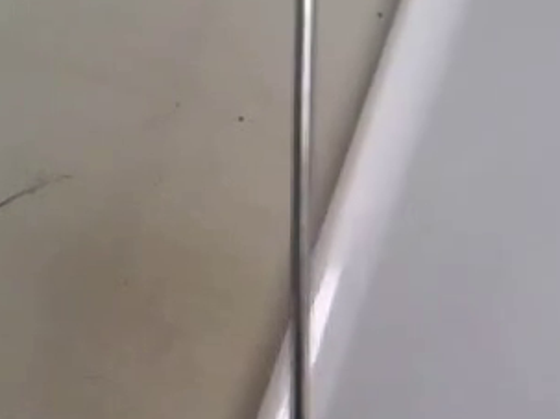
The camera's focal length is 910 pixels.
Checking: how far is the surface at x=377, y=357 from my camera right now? 26.8 centimeters
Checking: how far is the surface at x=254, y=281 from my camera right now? 31.0 centimeters
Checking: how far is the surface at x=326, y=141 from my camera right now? 30.5 centimeters
